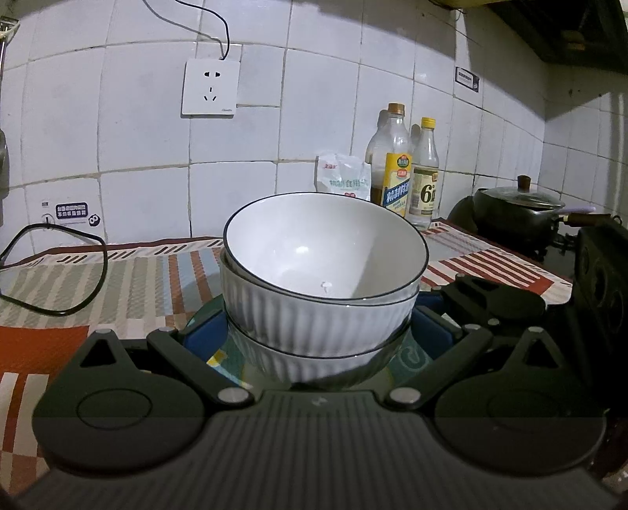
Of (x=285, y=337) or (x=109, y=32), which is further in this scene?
(x=109, y=32)

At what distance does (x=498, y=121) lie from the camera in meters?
0.747

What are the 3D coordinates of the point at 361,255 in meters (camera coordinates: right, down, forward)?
(0.032, 0.010, 0.207)

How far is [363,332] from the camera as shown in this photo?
0.120m

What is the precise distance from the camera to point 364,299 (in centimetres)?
11.6

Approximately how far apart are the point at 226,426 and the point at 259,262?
5.43 inches

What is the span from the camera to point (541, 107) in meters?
0.888

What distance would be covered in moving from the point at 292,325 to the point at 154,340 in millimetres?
57

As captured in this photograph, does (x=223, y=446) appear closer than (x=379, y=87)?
Yes

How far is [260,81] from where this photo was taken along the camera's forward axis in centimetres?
42.0

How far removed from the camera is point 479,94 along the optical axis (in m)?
0.666

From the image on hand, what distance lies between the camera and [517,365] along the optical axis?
6.3cm

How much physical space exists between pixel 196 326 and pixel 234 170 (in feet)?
1.276

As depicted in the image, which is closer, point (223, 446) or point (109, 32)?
point (223, 446)

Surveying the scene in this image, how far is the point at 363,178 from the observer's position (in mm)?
546

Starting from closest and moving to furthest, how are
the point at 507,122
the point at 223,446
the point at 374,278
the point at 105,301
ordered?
the point at 223,446 < the point at 374,278 < the point at 105,301 < the point at 507,122

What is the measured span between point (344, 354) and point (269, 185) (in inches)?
16.23

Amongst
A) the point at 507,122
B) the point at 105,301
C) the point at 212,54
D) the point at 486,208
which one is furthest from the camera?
the point at 507,122

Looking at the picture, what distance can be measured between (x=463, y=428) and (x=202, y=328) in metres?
0.102

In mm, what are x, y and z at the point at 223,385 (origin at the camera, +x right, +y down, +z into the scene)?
(-23, 35, 62)

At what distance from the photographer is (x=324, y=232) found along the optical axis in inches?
8.28

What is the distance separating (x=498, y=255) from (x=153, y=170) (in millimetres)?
645

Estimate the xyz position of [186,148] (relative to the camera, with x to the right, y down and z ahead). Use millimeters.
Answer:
(-203, -146, 407)
